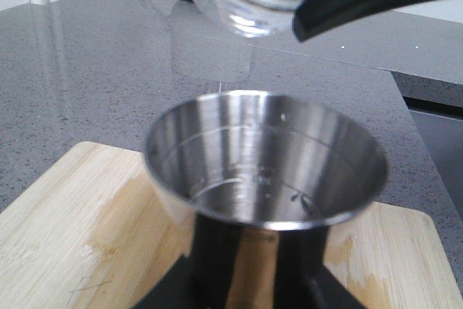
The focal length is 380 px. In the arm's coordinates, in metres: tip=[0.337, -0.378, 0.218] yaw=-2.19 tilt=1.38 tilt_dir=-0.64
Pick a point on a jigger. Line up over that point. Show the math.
Jigger: pixel (256, 171)
Where the gripper would land: (247, 264)
Error right in the picture ≈ -0.002 m
Error up in the picture ≈ 0.001 m
Picture right, in the arm's axes = (cos(yaw), sin(yaw)) = (cos(-2.19), sin(-2.19)) = (-0.580, -0.814)
Picture up, in the arm's axes = (-sin(yaw), cos(yaw)) = (0.814, -0.580)
Move = error right · picture right + error up · picture up = -0.002 · (-0.580, -0.814) + 0.001 · (0.814, -0.580) = (0.002, 0.001) m
New position = tip + move = (0.337, -0.378) + (0.002, 0.001) = (0.339, -0.377) m
Length of the move = √(0.002² + 0.001²) = 0.002 m
Lined up to begin with (within 0.02 m)? 0.002 < 0.02, so yes
